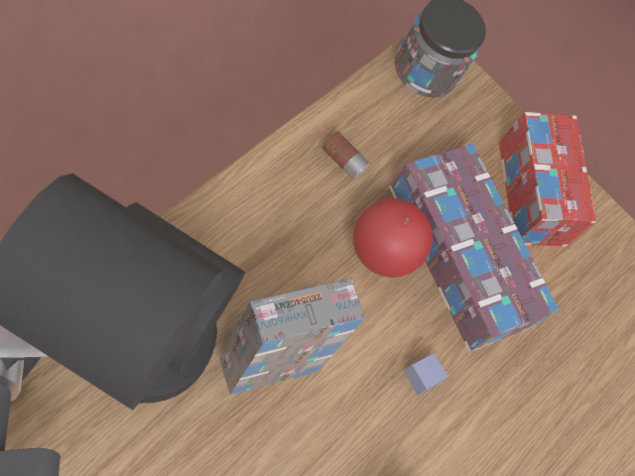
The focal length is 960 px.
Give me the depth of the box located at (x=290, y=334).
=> roughly 79.1cm
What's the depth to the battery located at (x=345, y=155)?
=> roughly 104.7cm
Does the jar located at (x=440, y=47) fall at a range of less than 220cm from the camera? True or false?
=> true
